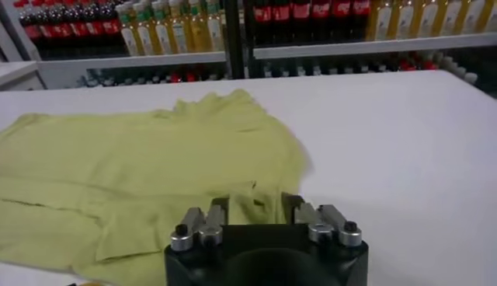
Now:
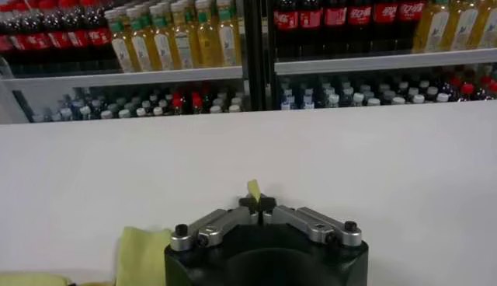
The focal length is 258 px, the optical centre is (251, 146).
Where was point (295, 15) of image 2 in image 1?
[268, 9]
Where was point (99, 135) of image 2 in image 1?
[119, 94]
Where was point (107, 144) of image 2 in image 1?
[124, 99]
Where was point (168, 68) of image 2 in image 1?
[167, 52]
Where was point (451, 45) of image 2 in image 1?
[395, 35]
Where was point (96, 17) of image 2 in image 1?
[109, 10]
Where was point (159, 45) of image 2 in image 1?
[160, 34]
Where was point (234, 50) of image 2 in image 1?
[220, 38]
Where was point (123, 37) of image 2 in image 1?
[131, 27]
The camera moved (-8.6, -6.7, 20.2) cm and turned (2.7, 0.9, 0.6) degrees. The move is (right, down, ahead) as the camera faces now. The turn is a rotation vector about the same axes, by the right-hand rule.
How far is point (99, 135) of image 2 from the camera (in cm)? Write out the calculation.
Match in image 1: (119, 94)
Lens distortion: small
Without the rotation = (119, 94) rotated by (-2.7, -0.9, -0.6) degrees = (114, 108)
Disparity in y = 108 − 135 = -27 px
Pixels from centre = 108 − 146 = -38 px
Depth = (focal length × move down − pixels from centre × move ahead) ÷ disparity = (258 × (-6.7) − (-38) × 20.2) ÷ (-27) = (-1728.6 − (-767.6)) ÷ (-27) = -961 ÷ (-27) = 35.6 cm
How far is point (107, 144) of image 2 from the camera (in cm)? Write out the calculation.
Match in image 1: (124, 99)
Lens distortion: small
Without the rotation = (124, 99) rotated by (-2.7, -0.9, -0.6) degrees = (119, 112)
Disparity in y = 112 − 144 = -32 px
Pixels from centre = 112 − 146 = -34 px
Depth = (focal length × move down − pixels from centre × move ahead) ÷ disparity = (258 × (-6.7) − (-34) × 20.2) ÷ (-32) = (-1728.6 − (-686.8)) ÷ (-32) = -1041.8 ÷ (-32) = 32.6 cm
